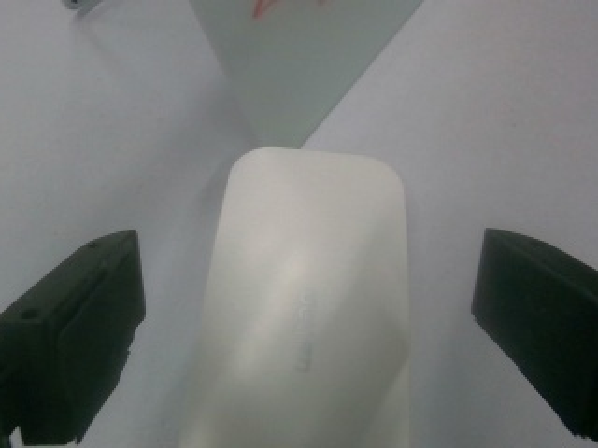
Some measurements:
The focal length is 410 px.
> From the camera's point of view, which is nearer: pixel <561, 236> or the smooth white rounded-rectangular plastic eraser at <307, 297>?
The smooth white rounded-rectangular plastic eraser at <307, 297> is nearer.
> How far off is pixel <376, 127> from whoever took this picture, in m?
0.183 metres.
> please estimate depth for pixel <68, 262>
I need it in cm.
Somewhere near 7.5 centimetres.
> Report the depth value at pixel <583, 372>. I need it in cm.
It's roughly 6.9 centimetres from the lens.
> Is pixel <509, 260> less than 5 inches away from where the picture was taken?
Yes.
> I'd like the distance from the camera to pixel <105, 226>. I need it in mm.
Approximately 161 millimetres.
